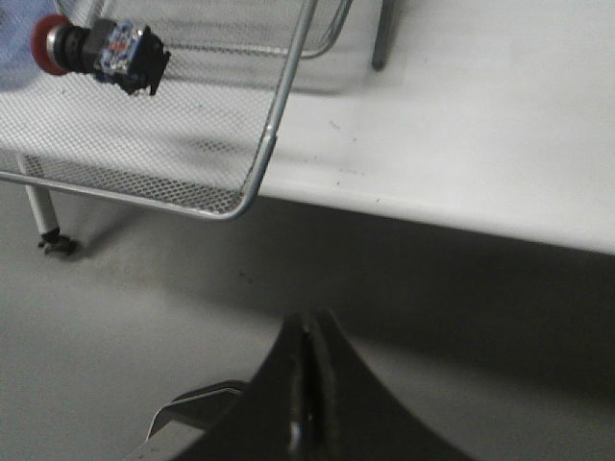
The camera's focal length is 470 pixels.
What distance separates the rack @ (268, 143) from the camera? About 23.2 cm
How far do you reckon the surface at (140, 146) is from the rack @ (268, 143)? About 20.7 cm
quick check: the surface at (248, 427) or the surface at (75, 191) closer to cam? The surface at (248, 427)
So how far away from us is the surface at (140, 146) in this picture? About 39.9 cm
